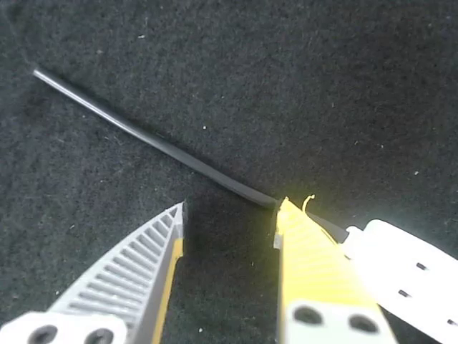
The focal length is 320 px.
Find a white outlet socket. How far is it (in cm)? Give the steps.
Location: (408, 264)
Edge pixels: (387, 310), (428, 244)
Size in the image = sqrt((428 - 387)^2 + (310 - 244)^2) = 78 px
Physical size ≈ 2.8 cm
Distance from the camera = focal length * physical size / size in the image = 320 * 2.8 / 78 = 11.5 cm
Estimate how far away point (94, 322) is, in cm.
6.4
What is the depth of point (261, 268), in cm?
13.2
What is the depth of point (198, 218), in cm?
12.8
